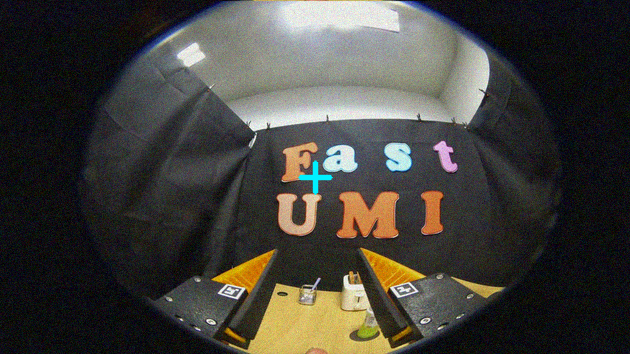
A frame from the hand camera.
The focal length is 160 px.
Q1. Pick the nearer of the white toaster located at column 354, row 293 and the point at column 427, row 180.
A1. The white toaster located at column 354, row 293.

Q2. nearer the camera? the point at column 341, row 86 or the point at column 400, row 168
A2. The point at column 400, row 168.

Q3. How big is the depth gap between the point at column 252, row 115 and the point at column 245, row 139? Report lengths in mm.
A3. 714 mm.

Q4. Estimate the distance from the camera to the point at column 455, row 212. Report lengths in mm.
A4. 735 mm.

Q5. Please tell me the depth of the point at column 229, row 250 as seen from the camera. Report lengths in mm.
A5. 830 mm.

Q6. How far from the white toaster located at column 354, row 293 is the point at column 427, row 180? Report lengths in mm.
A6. 860 mm.

